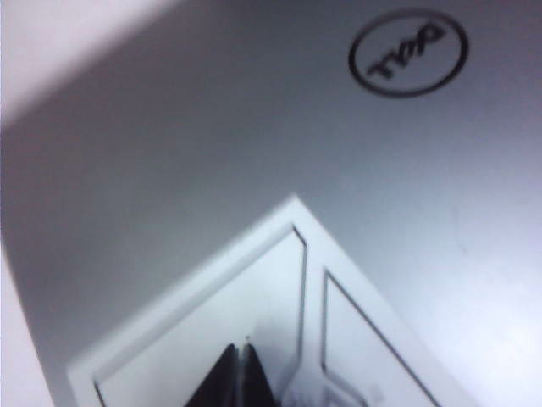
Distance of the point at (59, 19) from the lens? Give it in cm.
19.8cm
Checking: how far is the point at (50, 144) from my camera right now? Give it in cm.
18.4cm
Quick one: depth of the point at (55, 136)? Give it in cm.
18.5cm
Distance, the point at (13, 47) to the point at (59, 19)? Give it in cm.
2.7cm
